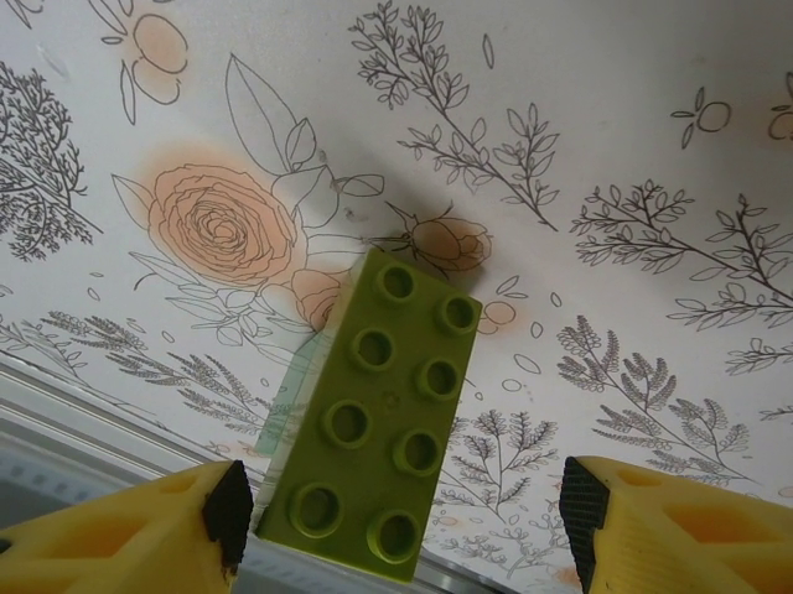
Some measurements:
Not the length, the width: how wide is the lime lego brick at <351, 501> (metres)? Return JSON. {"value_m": 0.030}
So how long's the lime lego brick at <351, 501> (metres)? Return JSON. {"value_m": 0.059}
